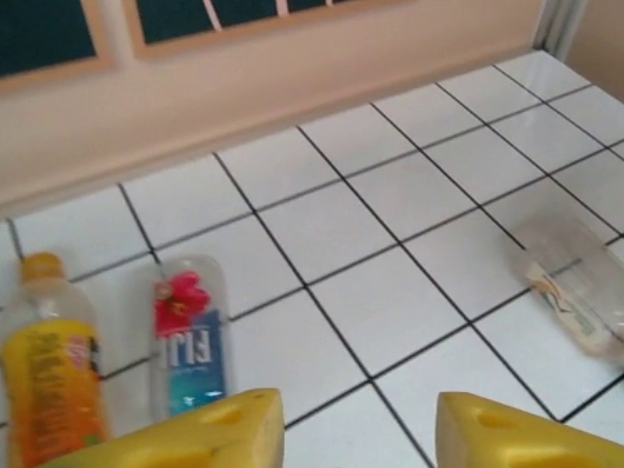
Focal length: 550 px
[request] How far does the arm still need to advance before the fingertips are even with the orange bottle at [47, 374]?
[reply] Approximately 18.8 centimeters.
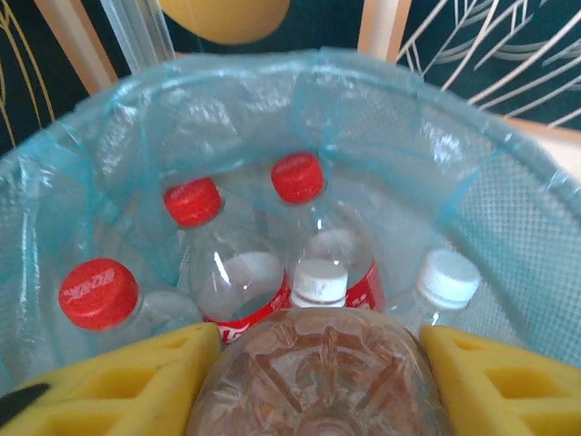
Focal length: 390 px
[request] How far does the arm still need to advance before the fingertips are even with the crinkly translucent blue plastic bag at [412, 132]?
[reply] Approximately 12.0 centimeters.
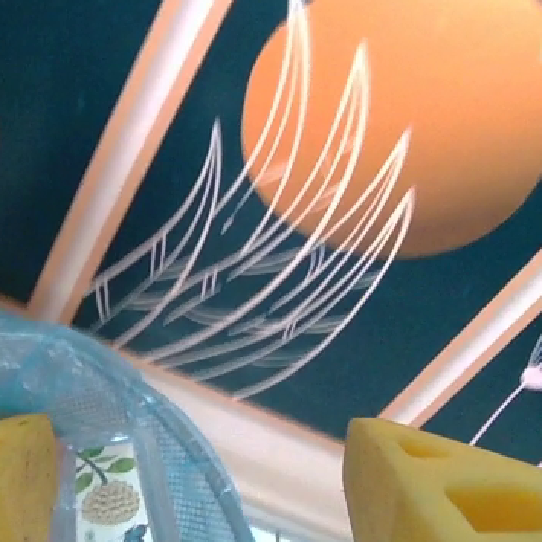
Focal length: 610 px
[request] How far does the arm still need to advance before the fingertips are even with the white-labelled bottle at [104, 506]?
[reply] Approximately 10.6 centimeters.
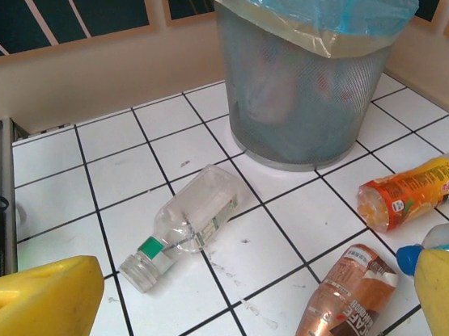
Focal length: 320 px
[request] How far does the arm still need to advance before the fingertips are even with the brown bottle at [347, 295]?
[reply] Approximately 13.6 centimeters.
